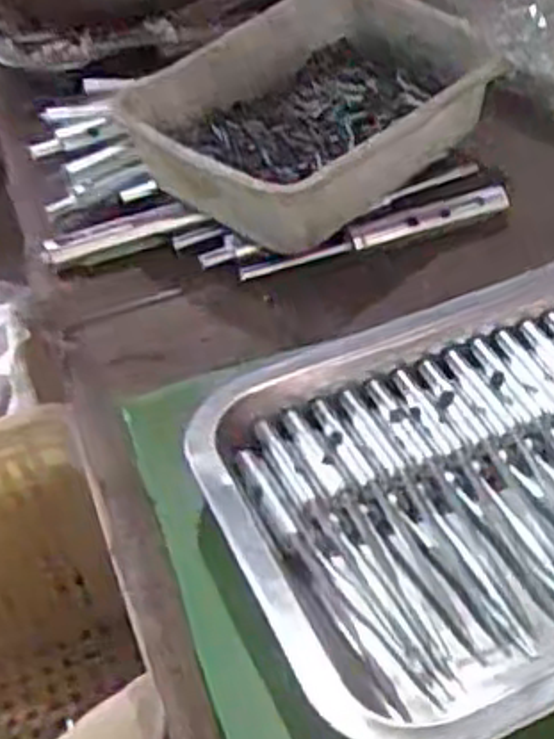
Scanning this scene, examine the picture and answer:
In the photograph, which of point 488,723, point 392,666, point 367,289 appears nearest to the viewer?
point 488,723

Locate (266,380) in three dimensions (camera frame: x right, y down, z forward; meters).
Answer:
(-0.004, 0.005, 0.440)

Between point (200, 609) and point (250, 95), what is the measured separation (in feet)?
1.012

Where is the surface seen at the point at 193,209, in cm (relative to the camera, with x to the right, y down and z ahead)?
(-4.1, -8.1, 55.9)

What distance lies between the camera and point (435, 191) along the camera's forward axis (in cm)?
56.0

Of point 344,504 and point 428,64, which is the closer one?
point 344,504

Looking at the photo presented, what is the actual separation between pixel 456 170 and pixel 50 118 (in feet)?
0.767

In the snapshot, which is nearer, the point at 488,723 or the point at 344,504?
the point at 488,723

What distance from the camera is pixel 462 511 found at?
408 millimetres

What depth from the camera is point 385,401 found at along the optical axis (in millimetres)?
432

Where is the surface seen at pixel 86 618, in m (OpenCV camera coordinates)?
(-0.192, 0.255, 1.085)

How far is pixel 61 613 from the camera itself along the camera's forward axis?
1.080 meters

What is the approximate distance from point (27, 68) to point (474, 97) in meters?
0.273

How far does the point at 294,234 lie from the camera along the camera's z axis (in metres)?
0.521

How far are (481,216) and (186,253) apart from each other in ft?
0.505

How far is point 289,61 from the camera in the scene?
60.4cm

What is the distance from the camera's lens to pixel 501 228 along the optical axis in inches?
21.73

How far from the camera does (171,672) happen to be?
0.386m

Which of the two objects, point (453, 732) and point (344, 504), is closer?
point (453, 732)

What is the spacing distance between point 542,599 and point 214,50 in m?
0.345

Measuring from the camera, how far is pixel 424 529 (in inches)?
15.90

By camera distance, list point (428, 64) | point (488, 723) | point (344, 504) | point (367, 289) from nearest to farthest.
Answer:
1. point (488, 723)
2. point (344, 504)
3. point (367, 289)
4. point (428, 64)

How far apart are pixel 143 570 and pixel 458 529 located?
12.4 centimetres
